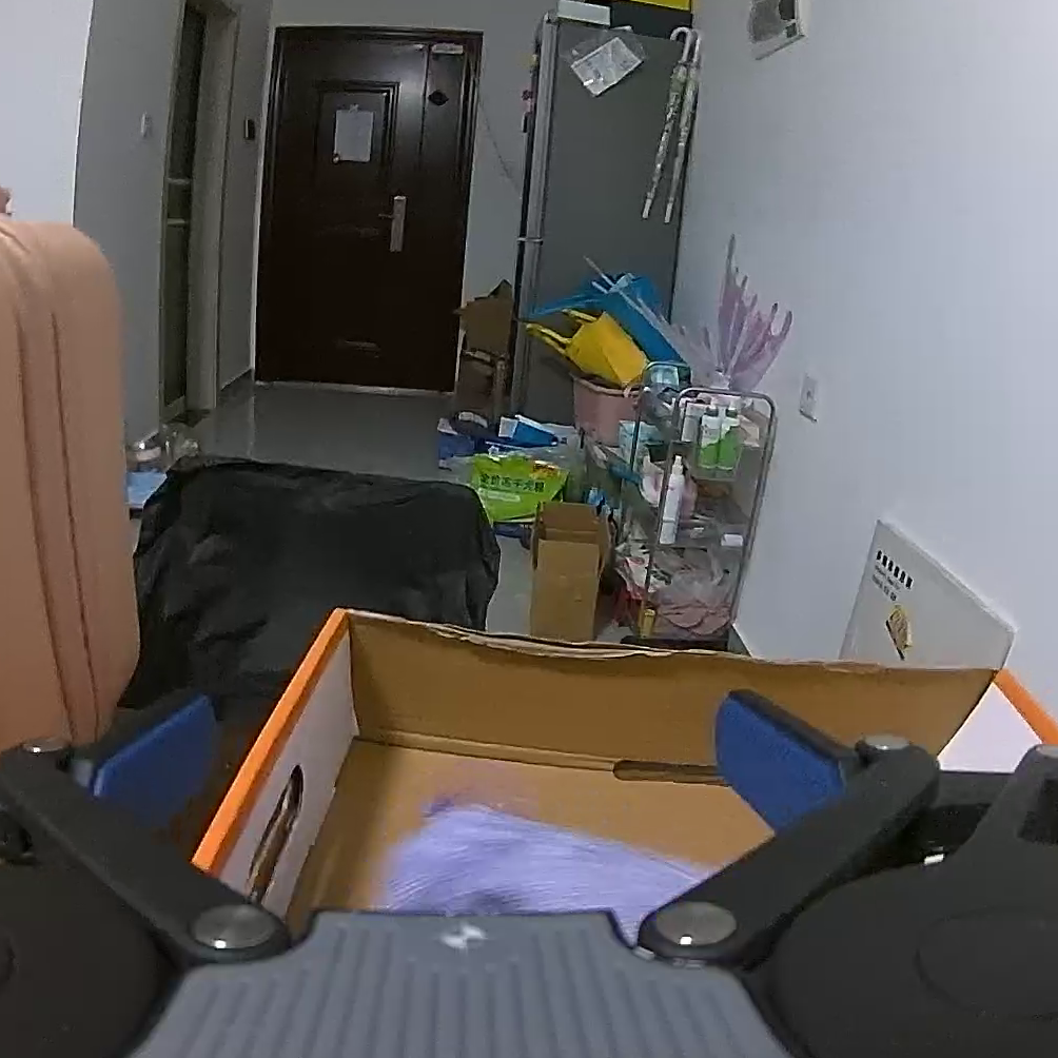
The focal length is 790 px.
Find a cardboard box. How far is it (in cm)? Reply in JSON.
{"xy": [573, 544], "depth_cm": 196.2}
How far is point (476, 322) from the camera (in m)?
4.163
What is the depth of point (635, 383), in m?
2.298
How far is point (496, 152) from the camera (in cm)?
416.3
